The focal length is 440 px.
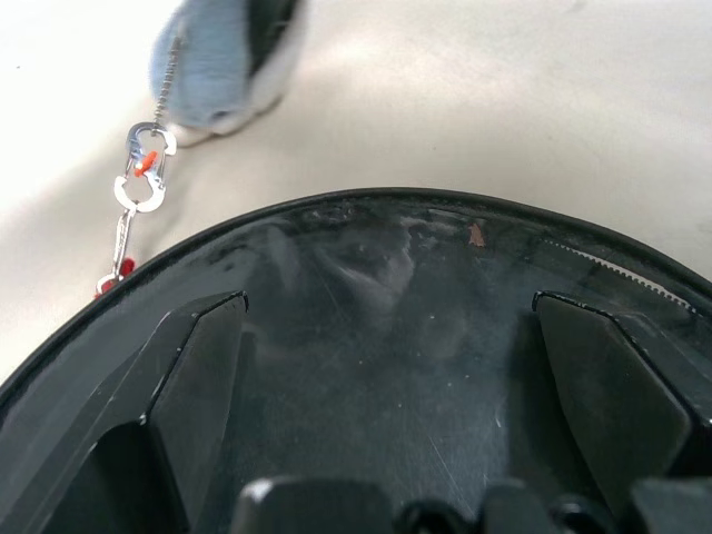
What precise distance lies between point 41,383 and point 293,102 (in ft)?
0.422

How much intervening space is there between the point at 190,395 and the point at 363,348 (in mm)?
48

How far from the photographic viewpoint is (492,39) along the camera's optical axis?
7.23 inches

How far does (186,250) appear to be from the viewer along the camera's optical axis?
12.7 cm

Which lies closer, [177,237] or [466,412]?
[466,412]

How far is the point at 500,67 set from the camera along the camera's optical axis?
173 millimetres

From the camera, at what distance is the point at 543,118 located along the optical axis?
15.2 cm

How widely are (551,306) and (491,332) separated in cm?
1.6

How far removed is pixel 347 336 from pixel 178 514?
0.055 metres

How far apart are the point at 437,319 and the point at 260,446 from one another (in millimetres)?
50

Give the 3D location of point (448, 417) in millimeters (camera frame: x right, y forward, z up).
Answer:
(20, 94, -32)

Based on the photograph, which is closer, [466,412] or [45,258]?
[466,412]

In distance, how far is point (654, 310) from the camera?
0.098m

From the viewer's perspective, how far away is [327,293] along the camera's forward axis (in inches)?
4.61

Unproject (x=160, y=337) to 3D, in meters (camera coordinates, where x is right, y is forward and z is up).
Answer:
(-0.032, 0.072, -0.011)

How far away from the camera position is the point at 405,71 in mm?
180

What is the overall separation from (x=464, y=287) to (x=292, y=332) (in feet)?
0.150

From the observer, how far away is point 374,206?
0.426 feet

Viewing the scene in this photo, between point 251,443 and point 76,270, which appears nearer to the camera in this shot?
point 251,443

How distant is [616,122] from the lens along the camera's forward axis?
0.146 m

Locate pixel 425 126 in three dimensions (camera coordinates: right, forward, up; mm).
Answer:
(25, 159, 52)
